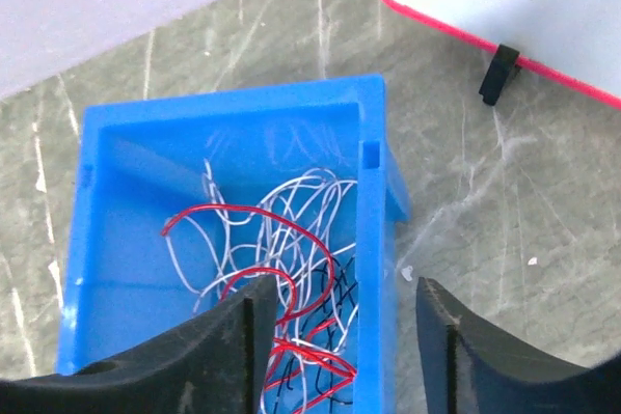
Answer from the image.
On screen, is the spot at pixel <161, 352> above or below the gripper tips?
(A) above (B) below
(B) below

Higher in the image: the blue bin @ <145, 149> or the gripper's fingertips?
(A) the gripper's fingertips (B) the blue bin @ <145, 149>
(B) the blue bin @ <145, 149>

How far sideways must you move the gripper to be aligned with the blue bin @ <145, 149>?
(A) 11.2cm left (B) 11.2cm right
(A) 11.2cm left

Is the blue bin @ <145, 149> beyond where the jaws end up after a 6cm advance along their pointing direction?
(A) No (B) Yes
(B) Yes

